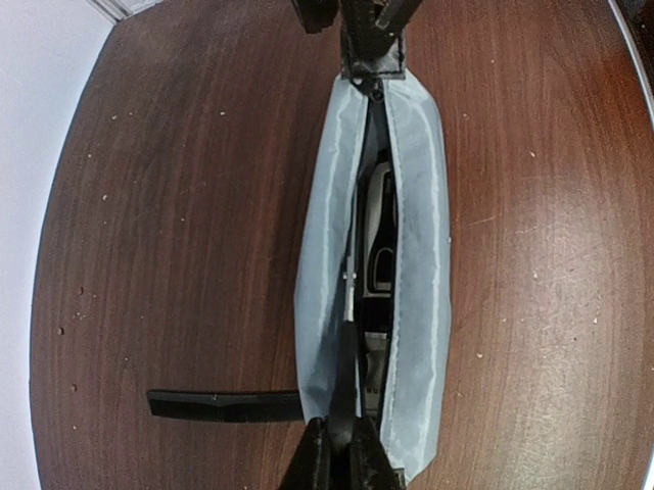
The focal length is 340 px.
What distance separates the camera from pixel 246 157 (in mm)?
278

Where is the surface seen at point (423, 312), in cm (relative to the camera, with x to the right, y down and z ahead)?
(3.6, 2.4, 13.8)

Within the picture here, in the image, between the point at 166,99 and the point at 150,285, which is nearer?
the point at 150,285

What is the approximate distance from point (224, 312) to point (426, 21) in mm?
309

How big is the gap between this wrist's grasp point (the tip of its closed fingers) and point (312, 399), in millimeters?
41

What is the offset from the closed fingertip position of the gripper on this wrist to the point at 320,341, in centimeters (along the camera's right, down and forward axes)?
(-0.7, -1.8, 4.3)

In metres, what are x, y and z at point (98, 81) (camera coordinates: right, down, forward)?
(-0.358, -0.263, 0.389)

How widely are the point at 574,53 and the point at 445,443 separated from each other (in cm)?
33.2

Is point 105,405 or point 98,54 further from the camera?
point 98,54

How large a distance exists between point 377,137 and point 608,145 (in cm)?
19.8

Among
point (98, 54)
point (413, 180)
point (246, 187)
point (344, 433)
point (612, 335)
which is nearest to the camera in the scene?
point (344, 433)

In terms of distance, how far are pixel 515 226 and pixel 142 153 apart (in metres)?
0.359

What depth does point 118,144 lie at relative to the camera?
0.338m

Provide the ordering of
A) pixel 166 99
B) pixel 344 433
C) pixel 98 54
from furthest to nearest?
pixel 98 54
pixel 166 99
pixel 344 433

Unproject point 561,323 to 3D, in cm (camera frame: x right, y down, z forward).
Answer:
(15.0, 4.5, 19.3)

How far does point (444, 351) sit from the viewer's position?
0.449ft

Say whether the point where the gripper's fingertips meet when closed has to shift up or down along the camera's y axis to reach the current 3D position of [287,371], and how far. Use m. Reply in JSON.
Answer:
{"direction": "down", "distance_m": 0.031}

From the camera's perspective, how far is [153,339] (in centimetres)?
27.6

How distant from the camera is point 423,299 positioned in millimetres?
139

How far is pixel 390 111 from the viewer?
147mm

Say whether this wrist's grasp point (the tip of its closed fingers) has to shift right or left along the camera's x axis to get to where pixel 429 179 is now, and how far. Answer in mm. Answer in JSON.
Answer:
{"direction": "right", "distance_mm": 40}

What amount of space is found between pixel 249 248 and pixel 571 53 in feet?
1.065

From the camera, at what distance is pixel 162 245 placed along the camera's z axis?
0.948ft

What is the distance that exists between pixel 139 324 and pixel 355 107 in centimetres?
27.1

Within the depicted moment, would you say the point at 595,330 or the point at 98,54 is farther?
the point at 98,54

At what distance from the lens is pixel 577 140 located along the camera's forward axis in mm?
206

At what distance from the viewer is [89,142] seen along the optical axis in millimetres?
361
